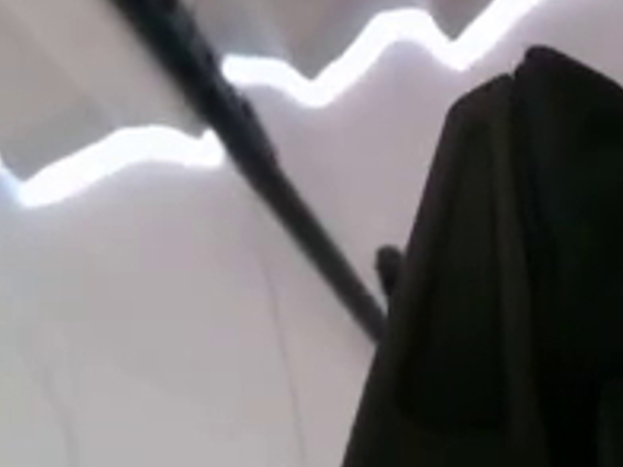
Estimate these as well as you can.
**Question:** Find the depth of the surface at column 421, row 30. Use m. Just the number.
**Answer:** 1.23

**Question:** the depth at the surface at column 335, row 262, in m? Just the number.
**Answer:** 0.82

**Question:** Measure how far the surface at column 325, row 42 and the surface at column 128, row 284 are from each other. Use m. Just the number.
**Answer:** 0.37

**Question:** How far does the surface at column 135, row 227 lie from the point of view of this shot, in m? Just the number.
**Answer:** 1.30

